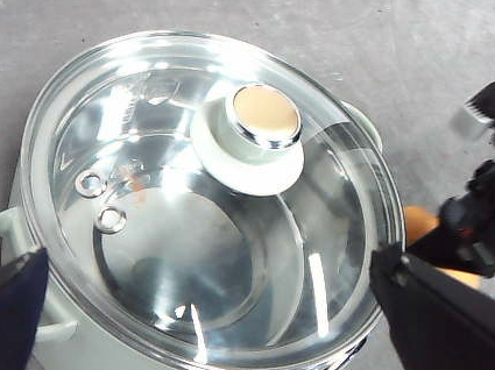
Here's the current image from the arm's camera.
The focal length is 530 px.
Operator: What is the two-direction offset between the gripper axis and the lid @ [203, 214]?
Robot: 0.7 cm left / 12.1 cm down.
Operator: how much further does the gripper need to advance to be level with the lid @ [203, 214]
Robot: Around 26.4 cm.
